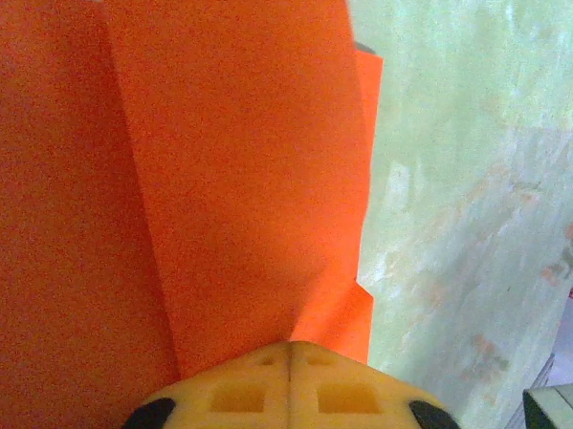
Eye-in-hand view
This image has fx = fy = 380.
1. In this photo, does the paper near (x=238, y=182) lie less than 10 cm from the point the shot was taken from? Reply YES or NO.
YES
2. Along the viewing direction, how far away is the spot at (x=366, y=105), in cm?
9.1 cm
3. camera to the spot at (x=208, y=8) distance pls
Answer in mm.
57 mm
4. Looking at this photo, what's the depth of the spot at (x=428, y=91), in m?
0.113 m
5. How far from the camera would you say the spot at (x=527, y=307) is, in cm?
31.4 cm
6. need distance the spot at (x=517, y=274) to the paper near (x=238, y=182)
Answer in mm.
258 mm
